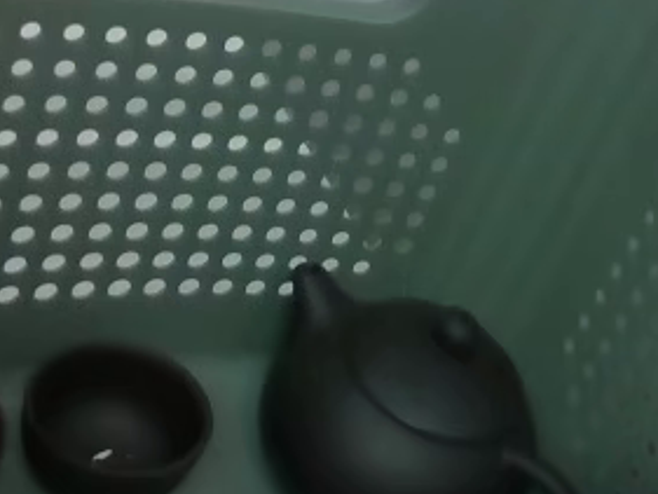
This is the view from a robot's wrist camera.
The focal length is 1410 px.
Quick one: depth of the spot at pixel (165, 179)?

The spot at pixel (165, 179) sits about 381mm away.

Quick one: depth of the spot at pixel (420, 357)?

The spot at pixel (420, 357) sits about 400mm away.

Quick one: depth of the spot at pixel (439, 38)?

The spot at pixel (439, 38) sits about 369mm away.

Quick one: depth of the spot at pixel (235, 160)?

The spot at pixel (235, 160) sits about 386mm away.

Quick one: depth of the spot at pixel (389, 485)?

The spot at pixel (389, 485) sits about 382mm away.

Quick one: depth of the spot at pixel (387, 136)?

The spot at pixel (387, 136) sits about 402mm away.

